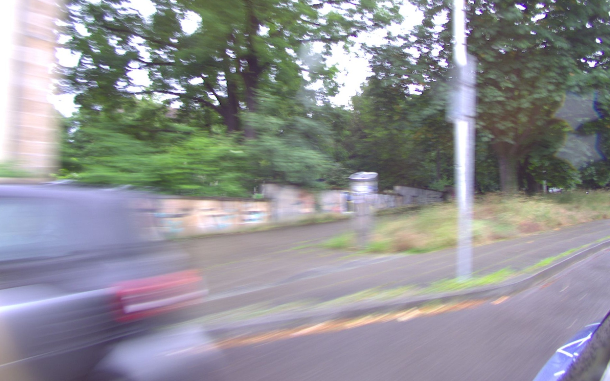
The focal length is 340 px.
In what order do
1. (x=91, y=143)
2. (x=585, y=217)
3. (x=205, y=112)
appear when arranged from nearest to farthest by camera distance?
(x=91, y=143) → (x=585, y=217) → (x=205, y=112)

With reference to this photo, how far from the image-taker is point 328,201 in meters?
14.9

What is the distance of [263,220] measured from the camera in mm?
11528

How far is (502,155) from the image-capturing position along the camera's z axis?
18758mm

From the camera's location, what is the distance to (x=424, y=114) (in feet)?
57.0

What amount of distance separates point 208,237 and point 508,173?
55.4 feet

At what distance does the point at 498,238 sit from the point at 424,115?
33.0 feet

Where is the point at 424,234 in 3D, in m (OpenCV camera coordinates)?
(2.78, 1.00, 7.93)

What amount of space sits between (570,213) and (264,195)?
1180 centimetres

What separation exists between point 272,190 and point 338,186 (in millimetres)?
4428

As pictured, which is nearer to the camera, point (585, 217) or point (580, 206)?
point (585, 217)

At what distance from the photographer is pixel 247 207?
1090 cm

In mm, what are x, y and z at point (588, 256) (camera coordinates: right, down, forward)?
(5996, 1342, 7252)

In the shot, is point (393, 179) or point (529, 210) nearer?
point (529, 210)

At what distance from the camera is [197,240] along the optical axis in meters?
8.66

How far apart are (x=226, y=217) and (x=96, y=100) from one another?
20969 mm

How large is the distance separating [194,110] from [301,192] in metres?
16.8

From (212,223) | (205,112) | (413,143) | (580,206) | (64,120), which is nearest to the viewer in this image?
(212,223)

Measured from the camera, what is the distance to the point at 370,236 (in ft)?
25.7

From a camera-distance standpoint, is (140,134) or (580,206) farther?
(140,134)

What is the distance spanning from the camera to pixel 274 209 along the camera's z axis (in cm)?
1197

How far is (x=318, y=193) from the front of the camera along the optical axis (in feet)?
45.9

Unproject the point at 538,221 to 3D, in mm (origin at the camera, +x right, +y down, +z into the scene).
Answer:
(7340, 928, 10765)
